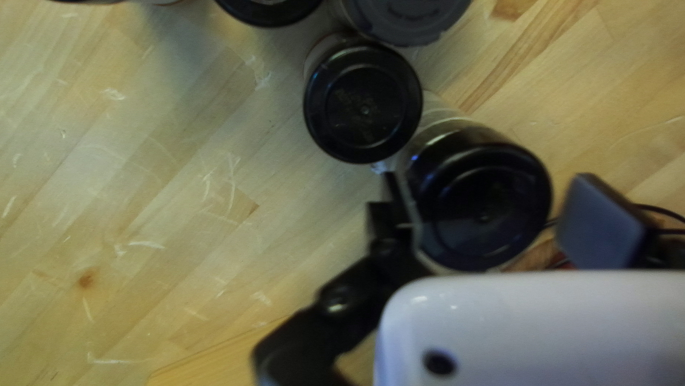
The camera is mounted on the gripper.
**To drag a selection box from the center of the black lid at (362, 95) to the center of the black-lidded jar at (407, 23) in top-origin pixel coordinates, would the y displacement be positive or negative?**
negative

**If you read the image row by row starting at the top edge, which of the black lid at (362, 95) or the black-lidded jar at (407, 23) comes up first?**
the black-lidded jar

